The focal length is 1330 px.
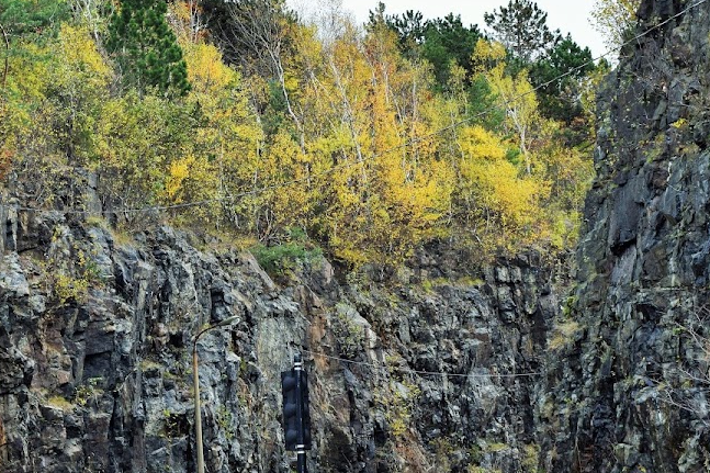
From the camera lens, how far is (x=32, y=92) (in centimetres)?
5119

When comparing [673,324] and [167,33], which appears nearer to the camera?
[673,324]

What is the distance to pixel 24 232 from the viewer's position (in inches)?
1840

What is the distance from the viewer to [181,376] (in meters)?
51.8

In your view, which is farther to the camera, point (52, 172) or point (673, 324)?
point (52, 172)

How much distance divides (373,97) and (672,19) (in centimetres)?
3711

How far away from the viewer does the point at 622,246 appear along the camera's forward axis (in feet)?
134

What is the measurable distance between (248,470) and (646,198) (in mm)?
22628

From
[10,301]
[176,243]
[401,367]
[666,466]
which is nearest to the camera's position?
[666,466]

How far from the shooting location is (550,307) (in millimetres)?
77551

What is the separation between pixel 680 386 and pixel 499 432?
37.7 m

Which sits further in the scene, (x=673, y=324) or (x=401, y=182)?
(x=401, y=182)

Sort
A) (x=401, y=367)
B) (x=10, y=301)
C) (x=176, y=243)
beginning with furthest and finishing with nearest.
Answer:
(x=401, y=367) > (x=176, y=243) > (x=10, y=301)

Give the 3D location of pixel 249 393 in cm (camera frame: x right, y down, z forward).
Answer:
(-447, 665, 5613)

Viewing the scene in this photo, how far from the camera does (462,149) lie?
77545 mm

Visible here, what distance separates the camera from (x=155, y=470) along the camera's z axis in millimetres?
49735

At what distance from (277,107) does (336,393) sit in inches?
770

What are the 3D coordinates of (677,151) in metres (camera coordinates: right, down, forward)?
(9.44, -2.46, 39.33)

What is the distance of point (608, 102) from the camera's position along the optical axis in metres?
44.7

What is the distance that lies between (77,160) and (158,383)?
33.2 feet

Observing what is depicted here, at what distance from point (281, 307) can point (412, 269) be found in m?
15.0

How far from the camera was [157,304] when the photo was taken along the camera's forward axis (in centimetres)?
5205

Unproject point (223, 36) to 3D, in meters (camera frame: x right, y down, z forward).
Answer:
(-7.74, -11.70, 78.69)
